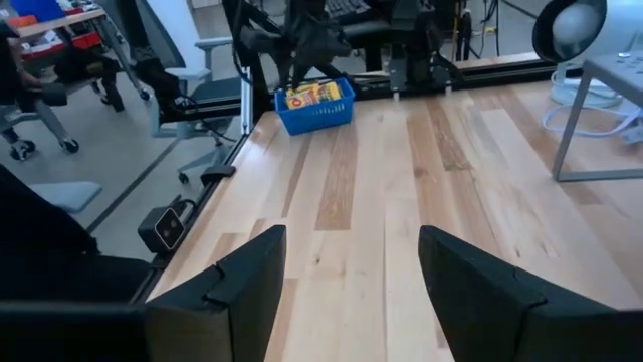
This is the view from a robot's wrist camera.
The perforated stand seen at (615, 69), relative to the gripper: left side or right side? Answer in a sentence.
To bring the tool in line with the perforated stand seen at (615, 69), nudge it right.
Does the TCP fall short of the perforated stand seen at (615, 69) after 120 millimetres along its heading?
yes
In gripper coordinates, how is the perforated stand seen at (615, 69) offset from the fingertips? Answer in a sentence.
The fingertips will meet the perforated stand seen at (615, 69) after a gripper-frame move of 262 millimetres right, 48 millimetres up and 226 millimetres forward.
